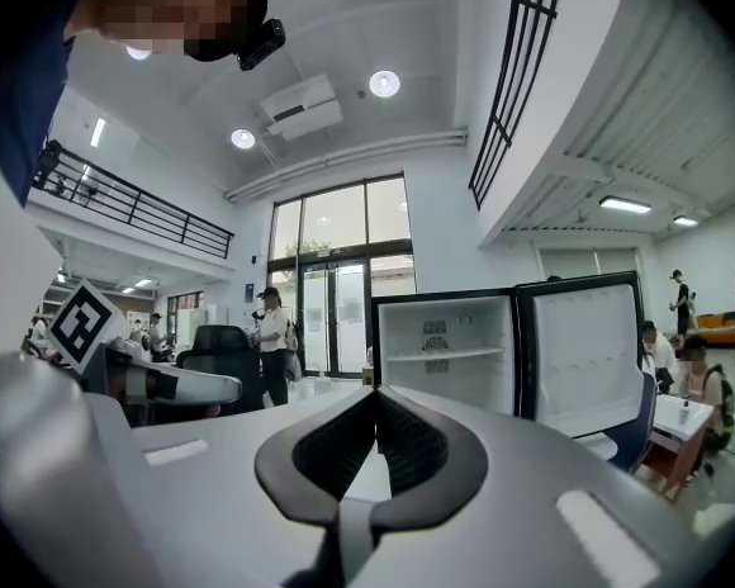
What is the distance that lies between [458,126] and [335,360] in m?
5.454

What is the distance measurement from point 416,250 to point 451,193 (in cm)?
137.2

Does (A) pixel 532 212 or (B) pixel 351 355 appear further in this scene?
(B) pixel 351 355

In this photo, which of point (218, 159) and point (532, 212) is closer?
point (532, 212)

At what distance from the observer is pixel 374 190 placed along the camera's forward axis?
159.63 inches

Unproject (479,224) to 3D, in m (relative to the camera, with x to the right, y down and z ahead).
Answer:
(1.919, -1.193, 2.891)

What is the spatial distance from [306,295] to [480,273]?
138.59 inches

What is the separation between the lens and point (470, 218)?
3119 millimetres

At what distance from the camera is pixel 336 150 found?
3676 mm

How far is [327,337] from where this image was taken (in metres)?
3.876

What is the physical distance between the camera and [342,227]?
411.7cm

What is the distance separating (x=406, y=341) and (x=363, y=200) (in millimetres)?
4101

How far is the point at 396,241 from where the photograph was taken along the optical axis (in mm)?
3760

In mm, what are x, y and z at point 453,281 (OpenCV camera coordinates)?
(1474, -209, 3121)

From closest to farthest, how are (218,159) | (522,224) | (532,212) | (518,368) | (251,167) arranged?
(518,368) < (532,212) < (522,224) < (218,159) < (251,167)

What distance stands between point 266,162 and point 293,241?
226.4cm

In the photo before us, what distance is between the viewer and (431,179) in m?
3.441

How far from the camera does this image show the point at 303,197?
14.897ft

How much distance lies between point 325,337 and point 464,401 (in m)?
3.541

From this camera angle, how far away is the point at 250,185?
4044 millimetres

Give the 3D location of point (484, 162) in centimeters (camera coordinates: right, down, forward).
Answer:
(183.0, -208.0, 237.1)

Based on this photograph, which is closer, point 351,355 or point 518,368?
point 518,368

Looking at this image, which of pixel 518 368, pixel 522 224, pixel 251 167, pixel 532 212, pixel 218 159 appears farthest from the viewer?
pixel 251 167
